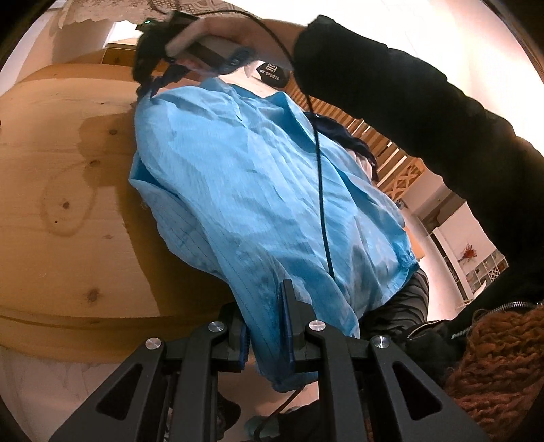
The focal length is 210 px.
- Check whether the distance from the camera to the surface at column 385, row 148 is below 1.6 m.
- Yes.
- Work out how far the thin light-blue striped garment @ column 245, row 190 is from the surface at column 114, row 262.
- About 0.140 m.
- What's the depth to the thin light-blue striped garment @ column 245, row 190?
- About 0.207 m.
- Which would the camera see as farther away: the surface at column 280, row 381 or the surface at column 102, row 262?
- The surface at column 102, row 262.
